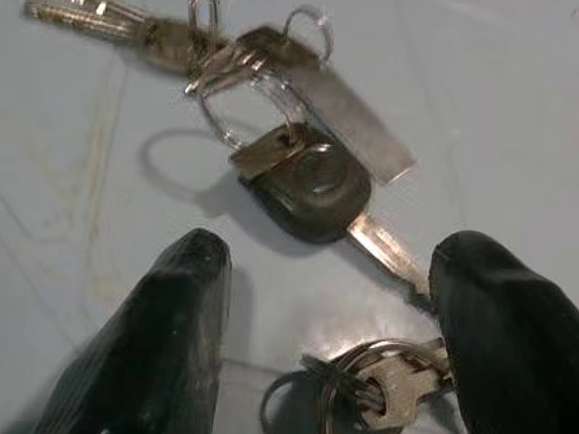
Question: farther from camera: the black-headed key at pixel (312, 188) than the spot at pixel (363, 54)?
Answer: no

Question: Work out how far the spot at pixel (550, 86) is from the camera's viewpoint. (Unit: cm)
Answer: 23.3 centimetres

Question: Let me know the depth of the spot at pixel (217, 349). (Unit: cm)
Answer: 10.1 centimetres

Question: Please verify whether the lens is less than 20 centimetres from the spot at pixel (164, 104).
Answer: yes

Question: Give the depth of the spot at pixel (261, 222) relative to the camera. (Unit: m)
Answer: 0.133 metres

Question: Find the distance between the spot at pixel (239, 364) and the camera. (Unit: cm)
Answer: 11.0 centimetres

